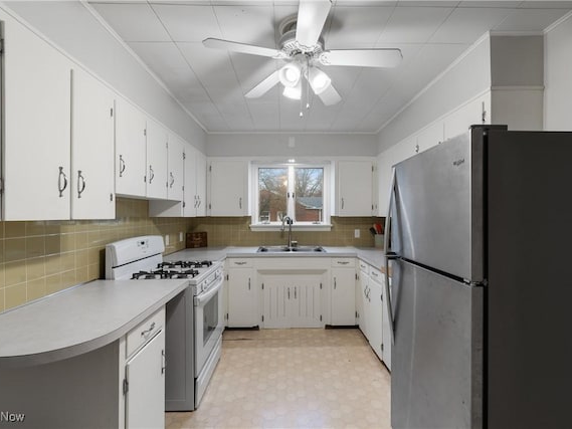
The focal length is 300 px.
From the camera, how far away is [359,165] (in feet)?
12.7

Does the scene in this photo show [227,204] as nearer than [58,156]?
No

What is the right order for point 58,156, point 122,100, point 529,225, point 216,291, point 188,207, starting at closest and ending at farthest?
point 529,225 → point 58,156 → point 122,100 → point 216,291 → point 188,207

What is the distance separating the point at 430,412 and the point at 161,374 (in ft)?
4.38

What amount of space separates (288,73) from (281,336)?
262cm

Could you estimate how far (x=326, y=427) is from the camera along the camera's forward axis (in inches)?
74.5

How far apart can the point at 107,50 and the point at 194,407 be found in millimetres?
2297

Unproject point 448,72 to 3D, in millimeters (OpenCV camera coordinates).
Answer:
(1161, -1010, 2129)

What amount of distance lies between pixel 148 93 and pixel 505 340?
2511 millimetres

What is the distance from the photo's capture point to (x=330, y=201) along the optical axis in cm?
413

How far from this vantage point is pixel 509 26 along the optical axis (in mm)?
1674

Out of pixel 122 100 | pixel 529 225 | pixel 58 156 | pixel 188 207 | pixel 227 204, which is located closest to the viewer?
pixel 529 225

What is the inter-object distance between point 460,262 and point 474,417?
53 cm

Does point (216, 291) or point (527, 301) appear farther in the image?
point (216, 291)

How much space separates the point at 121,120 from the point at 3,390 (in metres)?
1.37

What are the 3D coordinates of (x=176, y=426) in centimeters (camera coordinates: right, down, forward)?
(-69, 133, 190)

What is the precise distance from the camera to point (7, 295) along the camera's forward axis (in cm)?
133

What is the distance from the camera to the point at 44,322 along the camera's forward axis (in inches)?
48.3

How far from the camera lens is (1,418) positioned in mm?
1152

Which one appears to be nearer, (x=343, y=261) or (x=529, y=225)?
(x=529, y=225)

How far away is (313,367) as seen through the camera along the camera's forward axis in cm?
261

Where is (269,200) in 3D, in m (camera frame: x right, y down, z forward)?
(-0.22, -0.20, 4.21)

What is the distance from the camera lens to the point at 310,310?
11.3 ft
